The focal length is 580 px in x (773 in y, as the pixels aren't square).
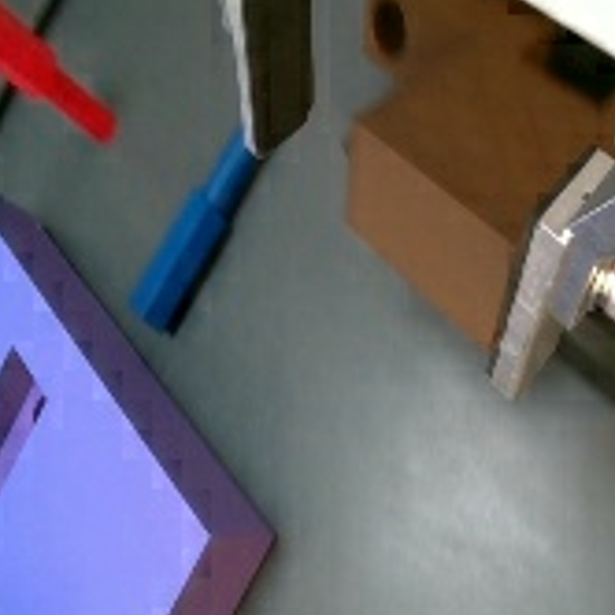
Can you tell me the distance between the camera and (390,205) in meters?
0.176

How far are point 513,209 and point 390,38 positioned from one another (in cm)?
12.6

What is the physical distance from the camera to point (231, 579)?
0.243 m

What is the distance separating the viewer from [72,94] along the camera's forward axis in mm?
337

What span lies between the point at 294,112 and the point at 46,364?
0.534 feet

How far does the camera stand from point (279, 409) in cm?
27.5

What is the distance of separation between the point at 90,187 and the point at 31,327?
10.4cm

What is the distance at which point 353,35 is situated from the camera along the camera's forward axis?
11.78 inches

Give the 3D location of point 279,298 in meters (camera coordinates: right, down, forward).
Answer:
(-0.013, -0.003, 0.287)

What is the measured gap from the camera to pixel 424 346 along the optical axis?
0.249m

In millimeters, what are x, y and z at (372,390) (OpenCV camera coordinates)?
(29, 28, 256)

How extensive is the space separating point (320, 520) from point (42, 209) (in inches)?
9.55

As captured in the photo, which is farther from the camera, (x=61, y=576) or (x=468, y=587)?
(x=61, y=576)

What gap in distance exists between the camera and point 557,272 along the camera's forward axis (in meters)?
0.108

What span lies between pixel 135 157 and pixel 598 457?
27.6 centimetres

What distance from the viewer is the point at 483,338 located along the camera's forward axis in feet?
0.540

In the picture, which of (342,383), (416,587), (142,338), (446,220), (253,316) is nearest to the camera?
(446,220)

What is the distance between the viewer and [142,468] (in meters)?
0.235

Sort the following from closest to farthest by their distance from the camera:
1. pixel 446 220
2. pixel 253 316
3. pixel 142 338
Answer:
pixel 446 220 < pixel 253 316 < pixel 142 338

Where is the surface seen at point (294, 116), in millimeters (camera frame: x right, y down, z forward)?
(-4, -42, 175)

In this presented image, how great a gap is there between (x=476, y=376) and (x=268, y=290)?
10.8 centimetres

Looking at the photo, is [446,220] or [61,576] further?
[61,576]

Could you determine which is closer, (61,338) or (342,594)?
(342,594)
